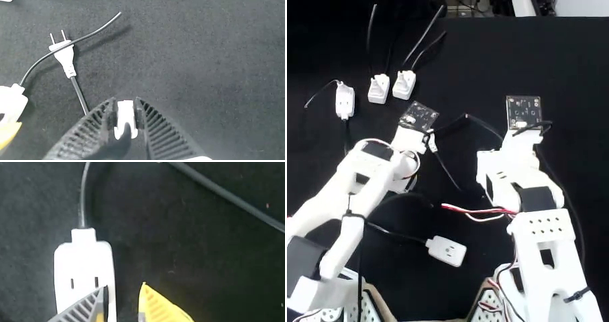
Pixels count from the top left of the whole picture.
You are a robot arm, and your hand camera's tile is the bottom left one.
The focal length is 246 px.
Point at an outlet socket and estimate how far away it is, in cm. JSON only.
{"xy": [82, 265], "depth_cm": 12.1}
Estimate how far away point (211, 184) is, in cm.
11.9
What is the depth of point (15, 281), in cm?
13.4
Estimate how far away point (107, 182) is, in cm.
12.0
